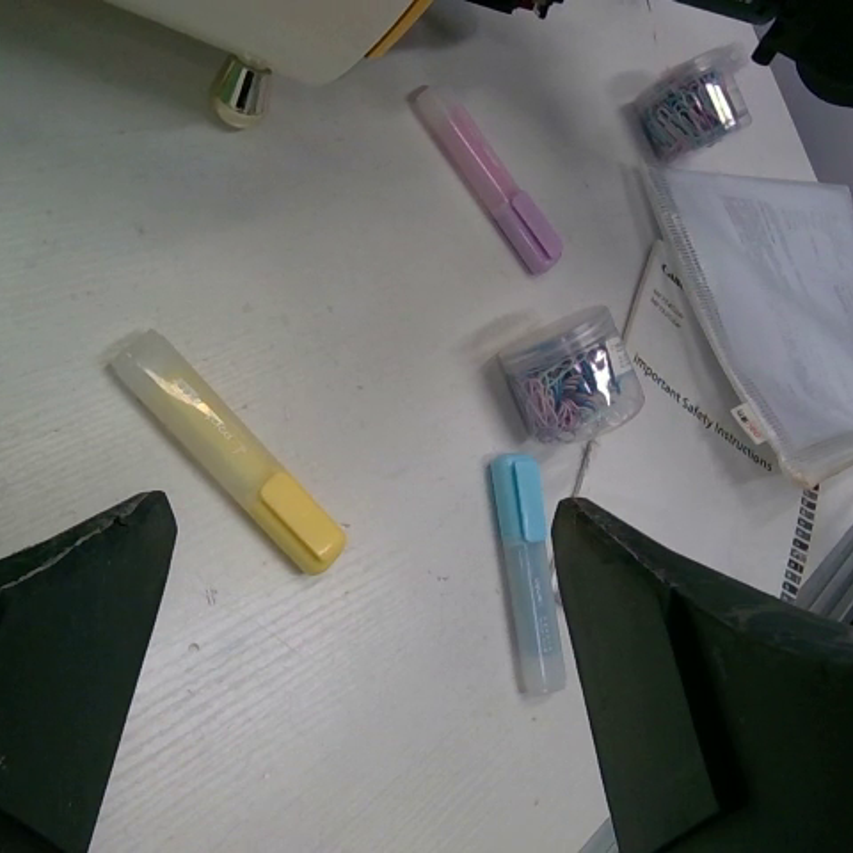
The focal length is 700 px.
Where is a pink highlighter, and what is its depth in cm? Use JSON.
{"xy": [446, 119], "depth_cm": 37.6}
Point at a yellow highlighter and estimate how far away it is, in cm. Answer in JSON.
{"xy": [162, 381], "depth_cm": 26.6}
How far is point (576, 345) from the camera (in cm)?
33.5
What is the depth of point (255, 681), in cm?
27.3
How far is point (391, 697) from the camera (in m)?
0.303
